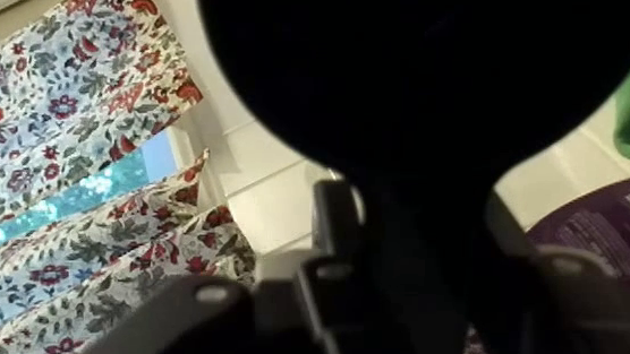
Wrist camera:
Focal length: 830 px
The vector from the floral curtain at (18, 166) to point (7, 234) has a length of 12.1 centimeters.
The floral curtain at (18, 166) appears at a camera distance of 113.4 centimeters.
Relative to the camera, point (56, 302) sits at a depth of 86.4 centimeters.
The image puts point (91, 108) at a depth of 118.5 centimeters.
